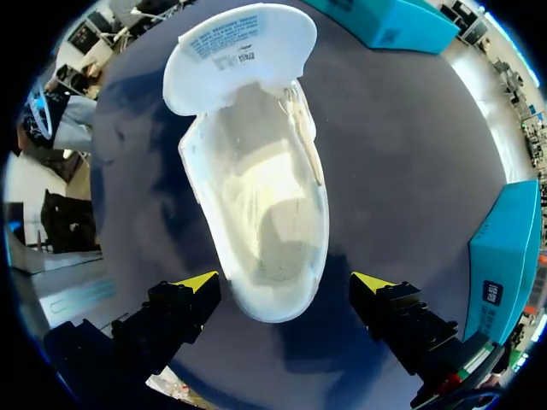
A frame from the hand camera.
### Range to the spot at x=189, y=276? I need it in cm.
20.4 cm

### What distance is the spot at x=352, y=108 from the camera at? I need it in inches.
8.1 in

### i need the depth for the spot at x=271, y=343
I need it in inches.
7.9 in

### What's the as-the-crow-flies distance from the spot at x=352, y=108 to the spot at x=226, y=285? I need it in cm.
28.6 cm

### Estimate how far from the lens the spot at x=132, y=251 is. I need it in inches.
8.1 in

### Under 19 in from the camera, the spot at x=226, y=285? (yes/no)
Yes

